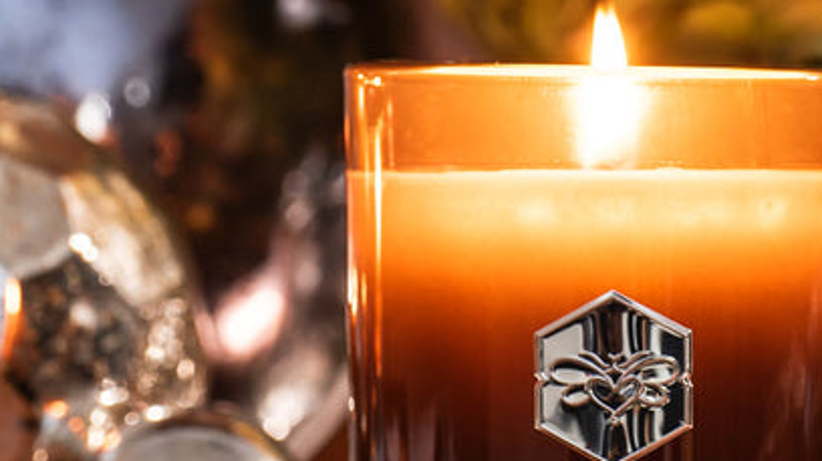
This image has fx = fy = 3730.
The bee medallion on candle at 613,379 appears at a camera distance of 22in.
The scene depth at the lit candle in glass jar at 613,345 is 22in.
Of the spot at 579,182 and the spot at 367,37, the one with the larger depth is the spot at 367,37.
In this image, the depth of the spot at 645,379 is roughly 22in.
